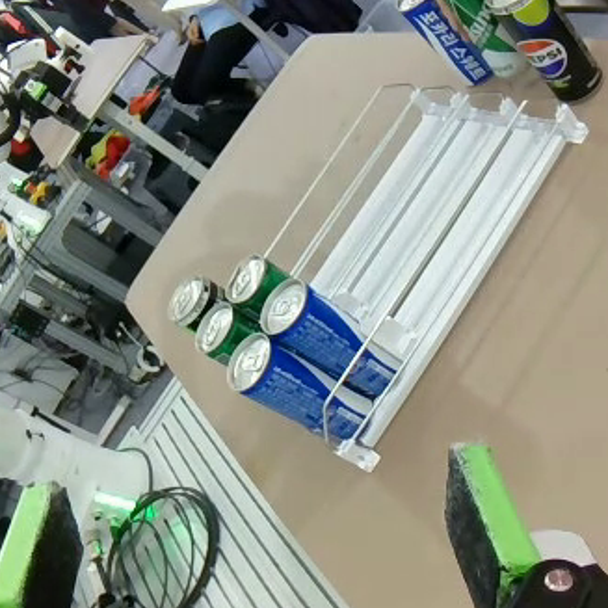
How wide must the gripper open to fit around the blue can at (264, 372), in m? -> 0.047
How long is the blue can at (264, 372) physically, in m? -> 0.126
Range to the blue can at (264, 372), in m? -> 0.529
